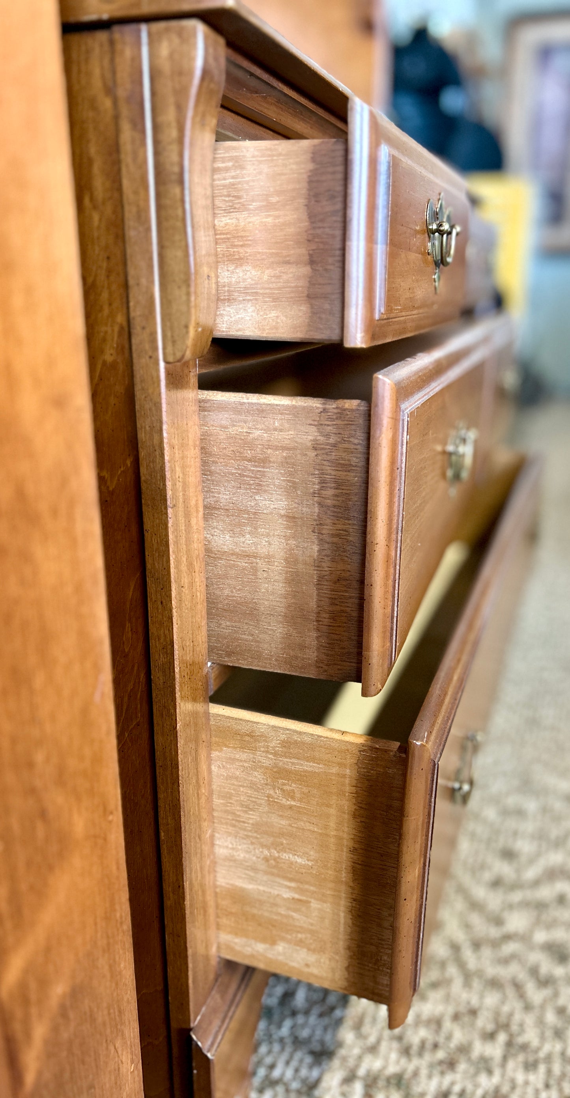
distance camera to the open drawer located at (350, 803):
0.789 metres
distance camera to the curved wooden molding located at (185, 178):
0.639 metres
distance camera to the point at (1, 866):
0.610 metres
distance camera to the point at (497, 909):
1.147 metres
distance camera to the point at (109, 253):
0.662 metres
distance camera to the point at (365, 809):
0.786 metres
